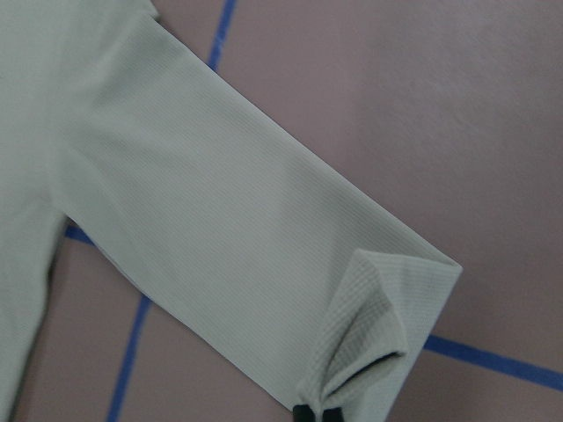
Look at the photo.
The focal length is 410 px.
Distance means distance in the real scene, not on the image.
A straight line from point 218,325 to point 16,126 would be 0.279 m long.
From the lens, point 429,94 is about 0.293 m away.
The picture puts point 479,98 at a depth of 0.283 m.
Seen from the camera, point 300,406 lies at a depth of 0.172 m.
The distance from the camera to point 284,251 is 0.299 m.
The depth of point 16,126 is 0.388 m.
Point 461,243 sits 0.272 m from the camera.
